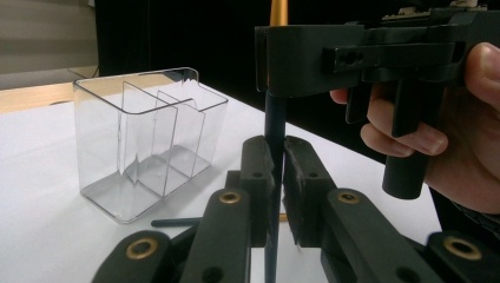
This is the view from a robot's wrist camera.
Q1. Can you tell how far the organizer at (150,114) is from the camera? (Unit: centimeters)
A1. Maybe 17.3 cm.

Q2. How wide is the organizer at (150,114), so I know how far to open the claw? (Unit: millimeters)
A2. Looks like 127 mm.

